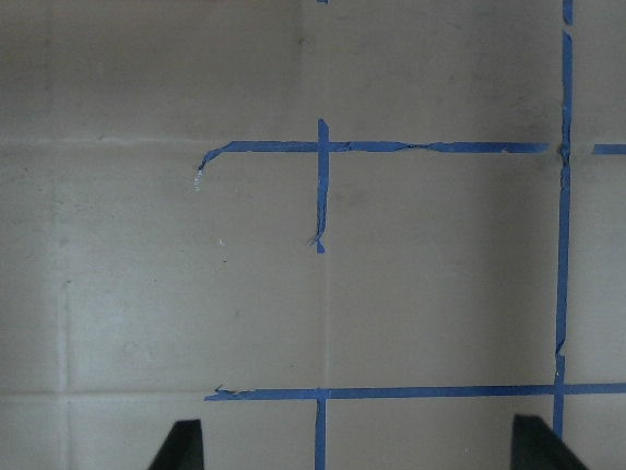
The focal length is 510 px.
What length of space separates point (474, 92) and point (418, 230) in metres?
0.143

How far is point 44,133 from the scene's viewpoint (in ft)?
1.565

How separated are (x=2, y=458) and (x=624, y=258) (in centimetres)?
64.2

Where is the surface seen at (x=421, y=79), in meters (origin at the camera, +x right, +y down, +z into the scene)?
(0.104, -0.150, 0.491)

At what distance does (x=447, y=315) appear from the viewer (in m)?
0.500

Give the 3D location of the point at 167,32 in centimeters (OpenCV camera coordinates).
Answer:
(-13.5, -18.9, 47.9)

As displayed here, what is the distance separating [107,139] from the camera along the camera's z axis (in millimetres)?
480

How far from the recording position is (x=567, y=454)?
12.0cm

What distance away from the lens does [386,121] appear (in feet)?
1.610

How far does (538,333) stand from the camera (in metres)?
0.505

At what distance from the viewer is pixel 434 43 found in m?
0.490

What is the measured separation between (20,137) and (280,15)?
0.879 feet

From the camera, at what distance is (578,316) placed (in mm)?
506

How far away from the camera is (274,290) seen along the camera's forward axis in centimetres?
49.1

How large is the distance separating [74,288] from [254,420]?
8.41 inches

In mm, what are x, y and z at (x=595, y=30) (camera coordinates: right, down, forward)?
(277, -201, 497)

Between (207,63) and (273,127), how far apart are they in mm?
85

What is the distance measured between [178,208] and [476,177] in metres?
0.290
